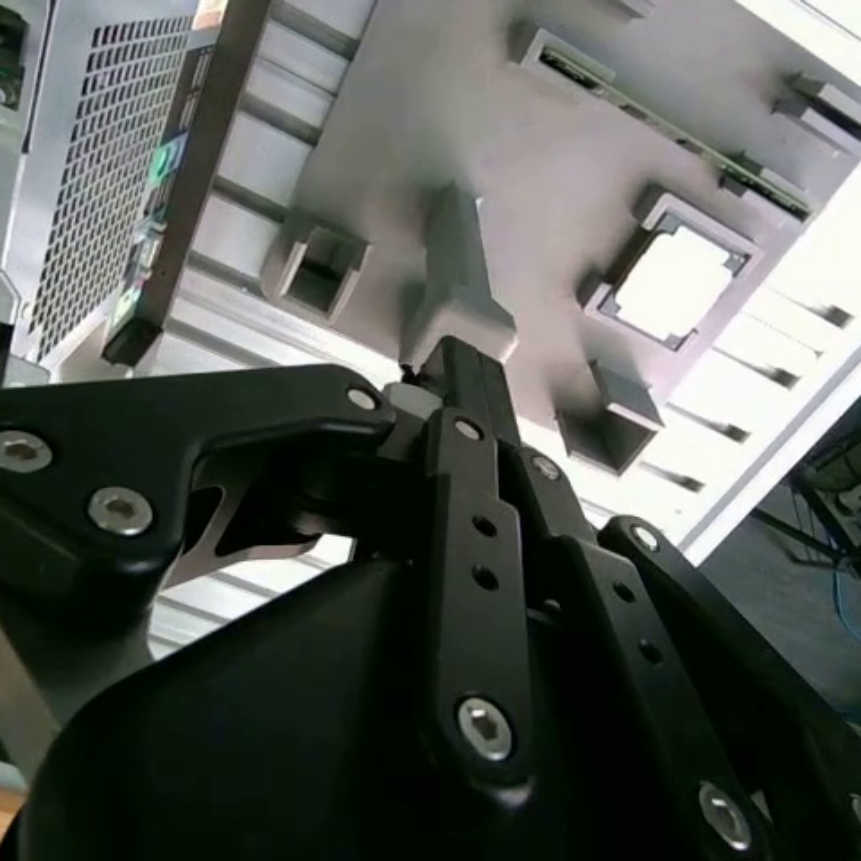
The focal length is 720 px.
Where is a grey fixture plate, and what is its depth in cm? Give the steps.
Position in the image: (438, 108)
Edge pixels: (344, 82), (769, 271)
Span in pixels = √((769 − 344)² + (271 − 82)²) = 465 px
Actual span ≈ 21.7 cm
Distance = focal length × actual span ÷ span in pixels = 720 × 21.7 ÷ 465 = 33.6 cm
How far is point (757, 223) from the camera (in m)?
0.328
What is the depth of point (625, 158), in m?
0.316
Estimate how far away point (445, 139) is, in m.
0.314
